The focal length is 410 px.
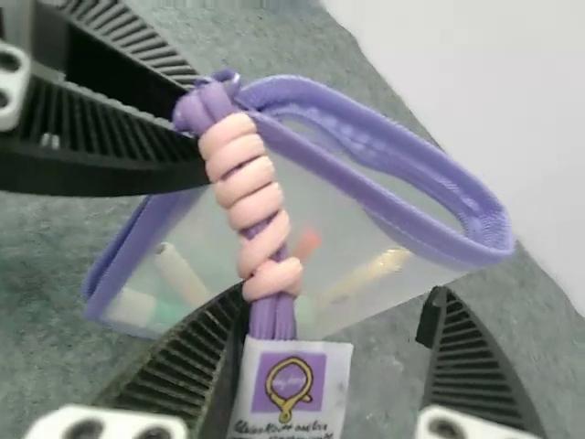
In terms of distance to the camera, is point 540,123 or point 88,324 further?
point 540,123

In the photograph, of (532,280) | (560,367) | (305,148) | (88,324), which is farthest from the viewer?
(532,280)

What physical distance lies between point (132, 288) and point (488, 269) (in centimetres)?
39.4

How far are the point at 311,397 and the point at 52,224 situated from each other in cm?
27.2

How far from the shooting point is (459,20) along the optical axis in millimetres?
484

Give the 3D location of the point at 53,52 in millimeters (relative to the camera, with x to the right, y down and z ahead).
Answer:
(-76, -51, 126)

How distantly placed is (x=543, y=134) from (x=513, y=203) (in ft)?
0.300

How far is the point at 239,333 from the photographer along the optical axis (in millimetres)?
105

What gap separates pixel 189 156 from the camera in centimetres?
12.6

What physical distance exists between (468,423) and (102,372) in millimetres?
251

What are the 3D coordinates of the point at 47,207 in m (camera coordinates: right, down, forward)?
(-0.186, -0.010, 0.302)

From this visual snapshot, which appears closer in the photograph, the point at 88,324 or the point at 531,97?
the point at 88,324

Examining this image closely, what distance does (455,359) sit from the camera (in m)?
0.099

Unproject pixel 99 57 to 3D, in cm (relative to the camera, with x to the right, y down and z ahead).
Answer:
(-6.5, -5.2, 13.3)

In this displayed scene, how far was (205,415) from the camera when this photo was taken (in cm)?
8.0

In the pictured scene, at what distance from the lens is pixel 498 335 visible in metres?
0.423

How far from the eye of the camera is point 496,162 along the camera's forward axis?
51.3cm

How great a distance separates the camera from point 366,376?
1.106 ft

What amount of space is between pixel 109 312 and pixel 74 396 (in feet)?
0.212

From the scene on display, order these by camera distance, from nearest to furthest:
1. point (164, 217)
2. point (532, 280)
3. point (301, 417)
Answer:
point (301, 417), point (164, 217), point (532, 280)

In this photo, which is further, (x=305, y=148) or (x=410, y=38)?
(x=410, y=38)

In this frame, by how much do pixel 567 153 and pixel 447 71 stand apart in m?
0.168

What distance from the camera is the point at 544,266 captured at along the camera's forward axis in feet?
1.693
